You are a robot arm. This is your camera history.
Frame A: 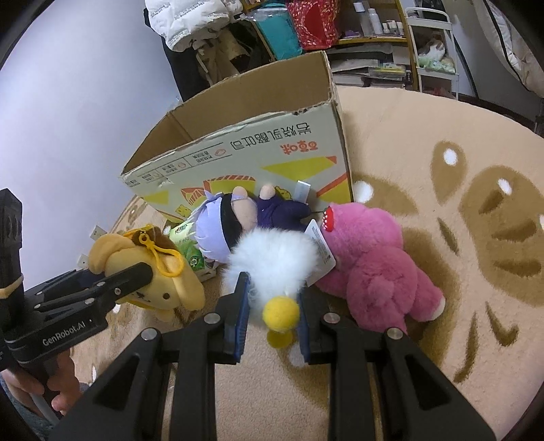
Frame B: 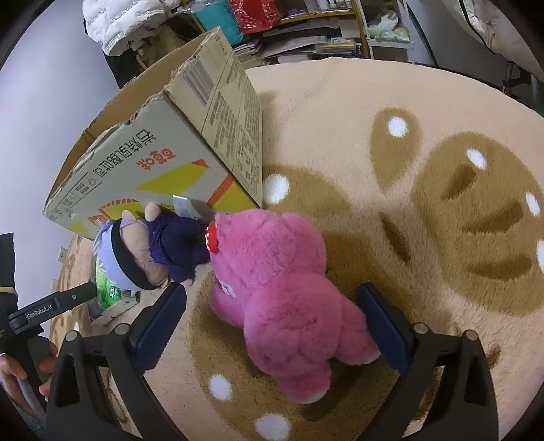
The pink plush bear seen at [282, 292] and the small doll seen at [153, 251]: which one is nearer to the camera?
Between the pink plush bear seen at [282, 292] and the small doll seen at [153, 251], the one closer to the camera is the pink plush bear.

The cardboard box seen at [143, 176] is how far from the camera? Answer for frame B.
The distance from the camera to the cardboard box seen at [143, 176] is 4.1 inches.

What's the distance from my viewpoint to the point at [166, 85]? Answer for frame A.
The camera's distance to the point at [166, 85] comes out to 37.6 inches.

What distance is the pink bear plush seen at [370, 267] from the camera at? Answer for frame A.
The pink bear plush seen at [370, 267] appears at a camera distance of 4.7 inches.

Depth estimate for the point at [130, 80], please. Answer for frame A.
The photo places the point at [130, 80] at a depth of 31.0 inches.

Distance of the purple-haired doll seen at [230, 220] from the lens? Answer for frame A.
The camera is separated from the purple-haired doll seen at [230, 220] by 6.7 inches.

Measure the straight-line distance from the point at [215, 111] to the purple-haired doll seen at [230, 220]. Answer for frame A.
A straight line from the point at [215, 111] to the purple-haired doll seen at [230, 220] would be 7.4 inches long.

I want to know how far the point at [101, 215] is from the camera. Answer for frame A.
The point at [101, 215] is at a depth of 36.9 inches.

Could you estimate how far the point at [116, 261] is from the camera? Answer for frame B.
The point at [116, 261] is at a depth of 5.0 inches.

